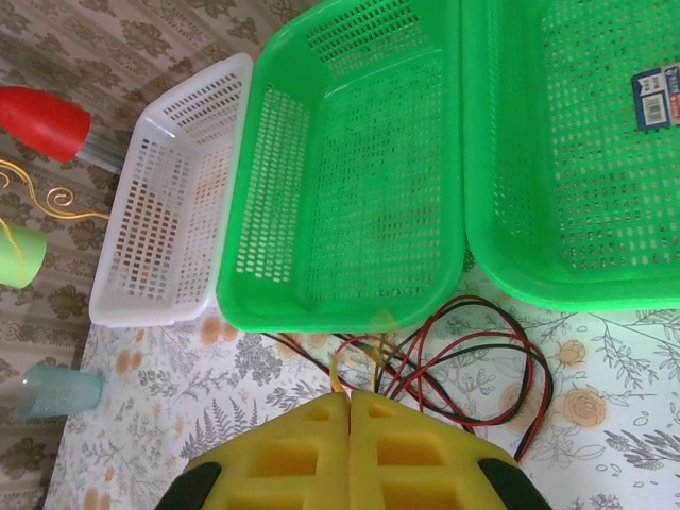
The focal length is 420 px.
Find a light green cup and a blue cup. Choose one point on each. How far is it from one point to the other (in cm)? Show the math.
Light green cup: pixel (17, 275), depth ~ 54.3 cm
Blue cup: pixel (53, 390), depth ~ 61.2 cm
Difference in the image plane ~ 17.5 cm
Depth difference = 61.2 - 54.3 = 6.9 cm
Straight-line distance = sqrt(difference in the image plane**2 + depth difference**2) = sqrt(17.5**2 + 6.9**2) = 18.8 cm
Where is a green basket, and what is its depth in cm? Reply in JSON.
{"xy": [345, 239], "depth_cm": 47.4}
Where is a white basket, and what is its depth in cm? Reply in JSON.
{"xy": [164, 241], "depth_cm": 65.2}
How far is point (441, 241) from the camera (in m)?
0.301
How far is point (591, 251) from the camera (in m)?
0.328
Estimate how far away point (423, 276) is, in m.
0.405
